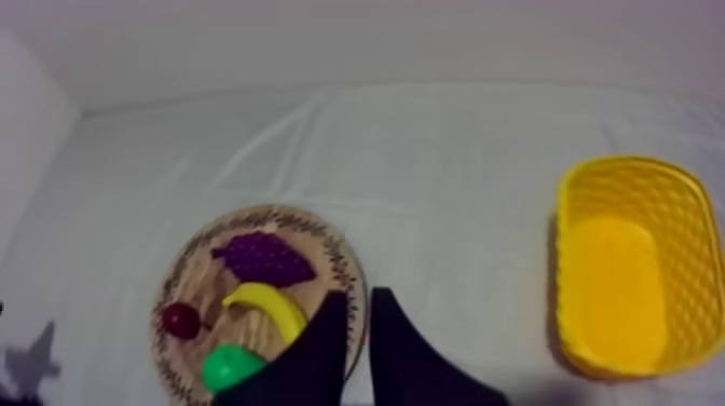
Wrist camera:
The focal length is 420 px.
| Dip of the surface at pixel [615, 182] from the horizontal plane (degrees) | 84° |
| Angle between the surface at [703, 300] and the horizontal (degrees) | 76° |
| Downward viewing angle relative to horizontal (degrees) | 56° |
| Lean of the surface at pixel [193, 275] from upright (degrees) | 80° |
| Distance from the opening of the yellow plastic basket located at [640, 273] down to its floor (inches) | 3.9 in |
